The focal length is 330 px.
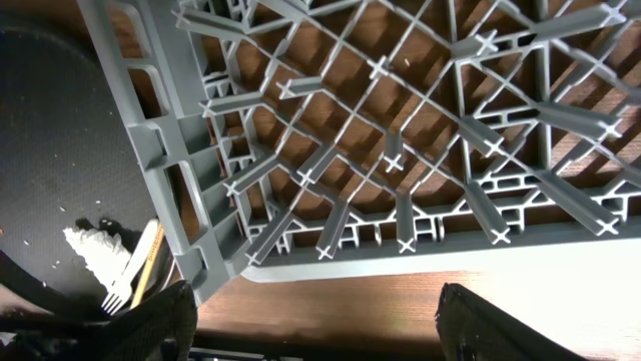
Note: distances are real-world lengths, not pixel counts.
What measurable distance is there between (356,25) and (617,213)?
239 millimetres

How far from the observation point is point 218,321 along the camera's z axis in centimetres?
38.9

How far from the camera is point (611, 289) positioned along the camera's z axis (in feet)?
0.893

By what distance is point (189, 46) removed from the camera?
0.267 m

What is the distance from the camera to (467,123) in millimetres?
222

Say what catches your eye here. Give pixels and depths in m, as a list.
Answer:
- rack [402, 130]: 0.251 m
- tray [60, 150]: 0.364 m
- fork [126, 281]: 0.393 m

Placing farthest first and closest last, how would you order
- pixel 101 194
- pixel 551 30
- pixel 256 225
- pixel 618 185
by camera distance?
pixel 101 194 > pixel 256 225 > pixel 618 185 > pixel 551 30

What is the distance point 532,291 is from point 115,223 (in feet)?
1.443

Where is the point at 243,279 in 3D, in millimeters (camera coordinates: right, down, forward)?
(-82, 111, 361)

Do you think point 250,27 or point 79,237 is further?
point 79,237

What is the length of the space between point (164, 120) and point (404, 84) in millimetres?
177

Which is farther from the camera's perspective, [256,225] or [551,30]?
[256,225]

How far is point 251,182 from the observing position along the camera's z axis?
23.6cm

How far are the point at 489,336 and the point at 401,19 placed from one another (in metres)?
0.234

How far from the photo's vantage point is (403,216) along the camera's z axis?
23.3 centimetres

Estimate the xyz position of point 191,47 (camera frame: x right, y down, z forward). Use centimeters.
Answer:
(-10.5, -10.9, 26.9)

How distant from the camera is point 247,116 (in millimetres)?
288

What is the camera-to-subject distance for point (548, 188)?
0.229 metres
